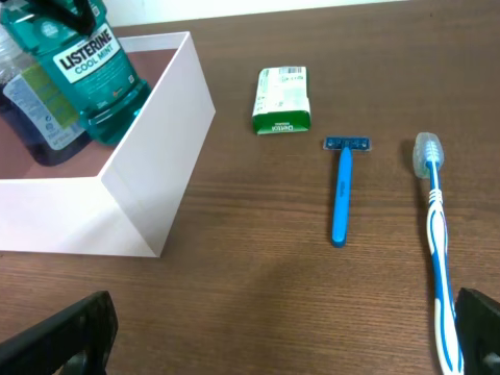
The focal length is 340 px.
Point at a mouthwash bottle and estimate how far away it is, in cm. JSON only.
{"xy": [58, 29], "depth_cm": 26.0}
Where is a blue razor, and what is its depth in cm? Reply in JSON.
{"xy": [346, 145], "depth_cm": 30.9}
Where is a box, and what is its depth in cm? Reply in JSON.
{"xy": [89, 206], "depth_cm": 21.6}
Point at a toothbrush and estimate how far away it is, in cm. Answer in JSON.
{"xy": [429, 155], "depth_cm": 26.8}
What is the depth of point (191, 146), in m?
0.320
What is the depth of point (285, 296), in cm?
23.0
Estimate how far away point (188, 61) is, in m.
0.312
